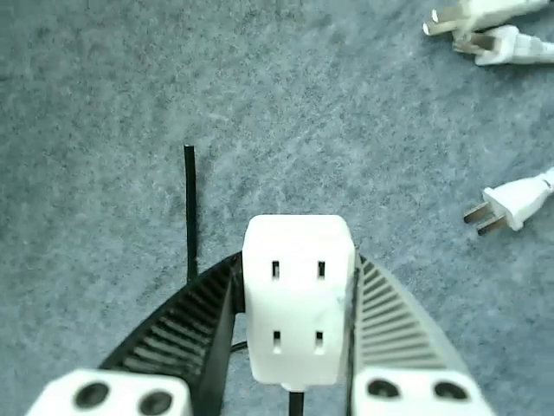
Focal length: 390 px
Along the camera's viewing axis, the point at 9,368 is 0.25 m out.
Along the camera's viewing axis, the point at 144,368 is 0.08 m out.
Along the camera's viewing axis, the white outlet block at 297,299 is 0.12 m out.
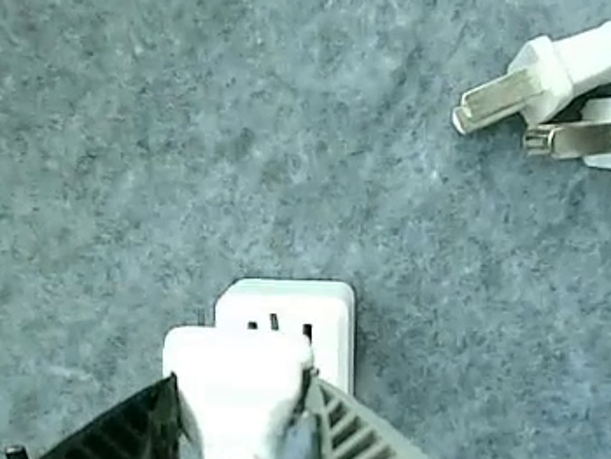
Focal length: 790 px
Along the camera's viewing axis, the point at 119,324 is 0.19 m out.
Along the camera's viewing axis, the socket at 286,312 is 0.17 m out.
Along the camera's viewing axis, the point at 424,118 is 0.18 m out.
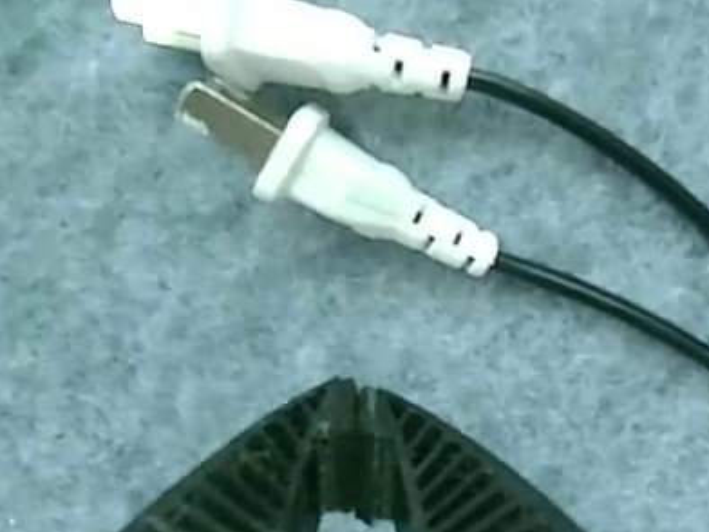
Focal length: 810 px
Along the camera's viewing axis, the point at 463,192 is 0.13 m out.
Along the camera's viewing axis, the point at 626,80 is 0.13 m out.
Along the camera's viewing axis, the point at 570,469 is 0.13 m out.
